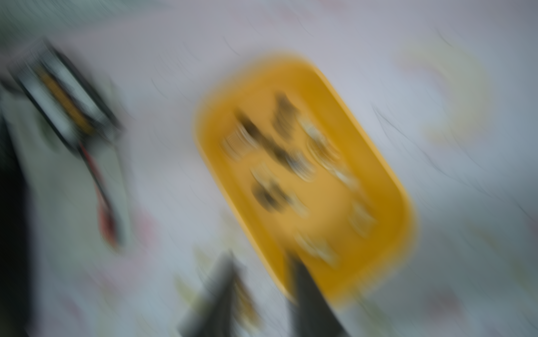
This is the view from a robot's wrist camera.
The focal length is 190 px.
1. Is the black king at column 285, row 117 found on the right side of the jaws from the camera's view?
yes
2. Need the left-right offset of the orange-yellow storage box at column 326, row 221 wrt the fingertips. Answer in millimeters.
right 83 millimeters
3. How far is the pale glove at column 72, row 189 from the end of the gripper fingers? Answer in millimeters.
~306 millimeters
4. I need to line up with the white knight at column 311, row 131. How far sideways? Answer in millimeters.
right 65 millimeters
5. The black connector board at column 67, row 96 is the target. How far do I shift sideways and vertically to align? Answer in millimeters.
left 274 millimeters, then up 48 millimeters
